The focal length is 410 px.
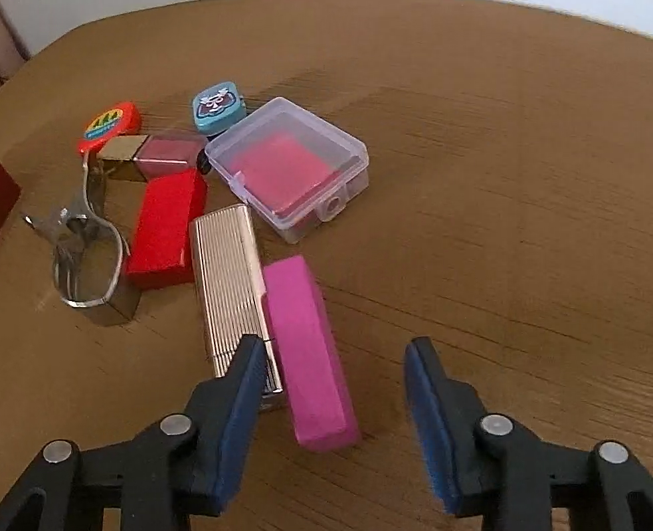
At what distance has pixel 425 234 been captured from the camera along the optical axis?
0.545ft

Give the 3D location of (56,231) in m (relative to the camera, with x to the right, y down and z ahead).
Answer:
(-0.167, -0.019, 0.214)

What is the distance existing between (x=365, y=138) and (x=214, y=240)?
0.096 metres

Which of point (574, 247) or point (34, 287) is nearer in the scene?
point (574, 247)

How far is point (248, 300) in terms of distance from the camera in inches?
5.65

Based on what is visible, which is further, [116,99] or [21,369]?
[116,99]

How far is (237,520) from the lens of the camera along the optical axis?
0.389 feet

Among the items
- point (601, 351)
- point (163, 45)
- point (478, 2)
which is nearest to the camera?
point (601, 351)

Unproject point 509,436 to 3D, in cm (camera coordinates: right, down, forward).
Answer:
(3.5, 3.3, 6.9)

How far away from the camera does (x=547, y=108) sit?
19.4 centimetres

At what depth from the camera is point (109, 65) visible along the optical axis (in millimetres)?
376

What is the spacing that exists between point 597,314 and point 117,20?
0.678 m

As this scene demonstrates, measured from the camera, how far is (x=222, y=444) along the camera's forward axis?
72 millimetres

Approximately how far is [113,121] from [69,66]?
0.304 m

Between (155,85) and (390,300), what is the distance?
0.282m

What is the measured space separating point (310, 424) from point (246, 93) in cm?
22.4

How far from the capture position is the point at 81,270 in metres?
0.199

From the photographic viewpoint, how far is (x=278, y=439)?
133mm

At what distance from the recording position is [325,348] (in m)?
0.123

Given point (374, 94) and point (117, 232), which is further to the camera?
point (374, 94)

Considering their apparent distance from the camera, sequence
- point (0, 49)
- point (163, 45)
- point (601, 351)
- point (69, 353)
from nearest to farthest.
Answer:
point (601, 351) → point (69, 353) → point (163, 45) → point (0, 49)

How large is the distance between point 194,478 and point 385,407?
8.1 centimetres

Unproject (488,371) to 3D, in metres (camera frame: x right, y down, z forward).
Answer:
(0.055, 0.036, 0.130)
